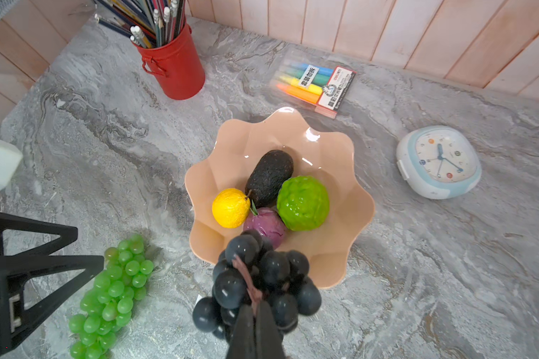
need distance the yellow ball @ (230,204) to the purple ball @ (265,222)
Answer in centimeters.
5.1
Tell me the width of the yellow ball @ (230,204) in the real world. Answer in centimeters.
5.2
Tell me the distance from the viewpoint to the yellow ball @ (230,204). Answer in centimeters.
31.6
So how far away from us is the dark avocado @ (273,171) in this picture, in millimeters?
337
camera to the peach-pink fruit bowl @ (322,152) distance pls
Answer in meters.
0.360
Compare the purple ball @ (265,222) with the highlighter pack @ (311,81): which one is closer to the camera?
purple ball
